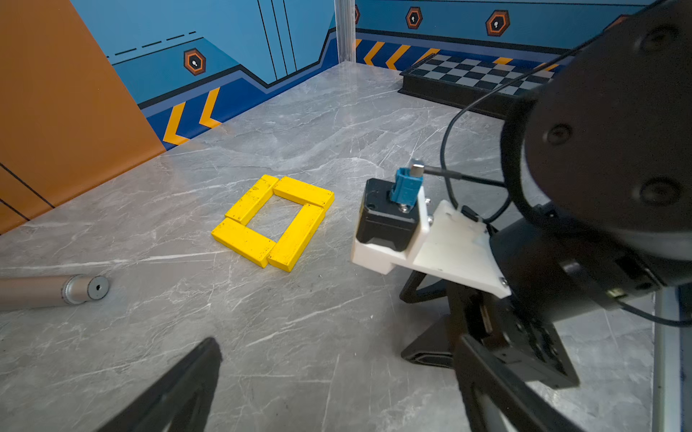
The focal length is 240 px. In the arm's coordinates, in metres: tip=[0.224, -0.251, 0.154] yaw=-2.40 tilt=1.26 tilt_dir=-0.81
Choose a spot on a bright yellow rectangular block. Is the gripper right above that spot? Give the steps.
Bright yellow rectangular block: pixel (284, 255)
Going straight down, the gripper lands at: (350, 412)
Error right in the image ≈ -0.071 m
Error up in the image ≈ 0.136 m
Image right, in the arm's axes = (cos(yaw), sin(yaw)) = (cos(-2.40), sin(-2.40)) = (-0.737, -0.675)
Image up, in the arm's axes = (-sin(yaw), cos(yaw)) = (0.675, -0.737)
Move = error right · image right + error up · image up = -0.071 · (-0.737, -0.675) + 0.136 · (0.675, -0.737) = (0.144, -0.052) m
Target = tip + move = (0.224, -0.251) + (0.144, -0.052) = (0.368, -0.303) m
Distance to move = √(0.144² + (-0.052)²) = 0.153 m
Lined up (within 0.02 m)? 0.153 ≥ 0.02, so no
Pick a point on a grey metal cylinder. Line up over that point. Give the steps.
Grey metal cylinder: pixel (85, 285)
Going straight down, the gripper lands at: (350, 412)
Error right in the image ≈ -0.286 m
Error up in the image ≈ 0.104 m
Image right, in the arm's axes = (cos(yaw), sin(yaw)) = (cos(-2.40), sin(-2.40)) = (-0.737, -0.675)
Image up, in the arm's axes = (-sin(yaw), cos(yaw)) = (0.675, -0.737)
Move = error right · image right + error up · image up = -0.286 · (-0.737, -0.675) + 0.104 · (0.675, -0.737) = (0.281, 0.116) m
Target = tip + move = (0.224, -0.251) + (0.281, 0.116) = (0.505, -0.135) m
Distance to move = √(0.281² + 0.116²) = 0.304 m
Lined up before the move (within 0.02 m)? 0.304 ≥ 0.02, so no
